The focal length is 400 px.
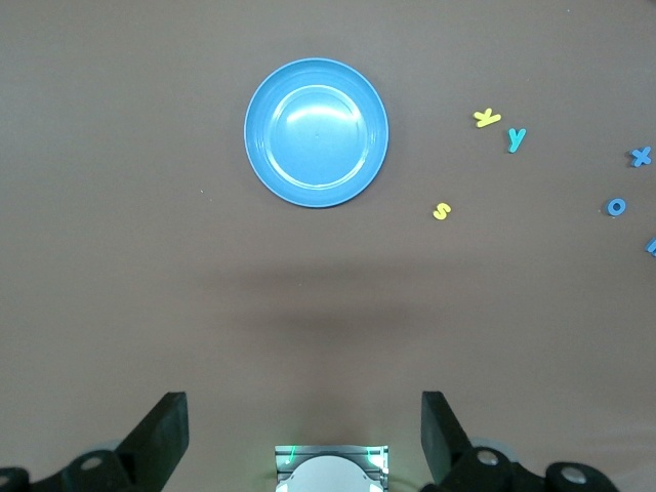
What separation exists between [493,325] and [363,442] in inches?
11.57

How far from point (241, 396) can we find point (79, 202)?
39.5 centimetres

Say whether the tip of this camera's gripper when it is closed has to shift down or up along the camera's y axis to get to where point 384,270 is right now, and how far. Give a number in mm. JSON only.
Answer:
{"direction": "up", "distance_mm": 33}

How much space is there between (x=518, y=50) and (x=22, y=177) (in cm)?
73.4

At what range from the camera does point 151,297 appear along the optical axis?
24.57 inches

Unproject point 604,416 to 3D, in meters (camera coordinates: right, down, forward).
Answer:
(0.451, 0.274, 0.650)

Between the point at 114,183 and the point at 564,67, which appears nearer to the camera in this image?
the point at 564,67

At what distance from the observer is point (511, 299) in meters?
0.610

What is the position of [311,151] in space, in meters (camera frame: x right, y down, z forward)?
(-0.028, -0.141, 0.562)

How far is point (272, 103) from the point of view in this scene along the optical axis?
544 millimetres

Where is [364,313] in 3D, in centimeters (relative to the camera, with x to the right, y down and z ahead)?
(5.2, 9.8, 62.1)

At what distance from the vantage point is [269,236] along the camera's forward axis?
0.598 meters

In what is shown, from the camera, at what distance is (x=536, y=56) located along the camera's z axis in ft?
1.749

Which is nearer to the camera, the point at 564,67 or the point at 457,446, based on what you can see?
the point at 457,446

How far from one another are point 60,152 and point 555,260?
75.1cm

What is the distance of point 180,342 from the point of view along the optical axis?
64.0 centimetres

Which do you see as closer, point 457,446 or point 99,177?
point 457,446

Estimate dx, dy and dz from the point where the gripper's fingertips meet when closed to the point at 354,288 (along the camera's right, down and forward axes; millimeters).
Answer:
(46, -4, 448)

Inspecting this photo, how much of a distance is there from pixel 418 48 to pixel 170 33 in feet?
1.111

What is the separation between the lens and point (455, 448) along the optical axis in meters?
0.114

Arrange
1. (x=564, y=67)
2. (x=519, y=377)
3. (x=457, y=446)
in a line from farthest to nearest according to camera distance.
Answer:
(x=519, y=377)
(x=564, y=67)
(x=457, y=446)

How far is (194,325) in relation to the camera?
24.92 inches

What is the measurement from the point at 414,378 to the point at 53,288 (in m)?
0.595

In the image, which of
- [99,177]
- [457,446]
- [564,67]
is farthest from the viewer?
[99,177]

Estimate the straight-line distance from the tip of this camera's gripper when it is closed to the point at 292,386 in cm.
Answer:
51.7

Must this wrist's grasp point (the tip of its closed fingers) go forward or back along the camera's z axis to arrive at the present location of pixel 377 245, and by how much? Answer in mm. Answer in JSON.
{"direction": "forward", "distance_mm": 432}

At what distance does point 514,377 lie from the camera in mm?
639
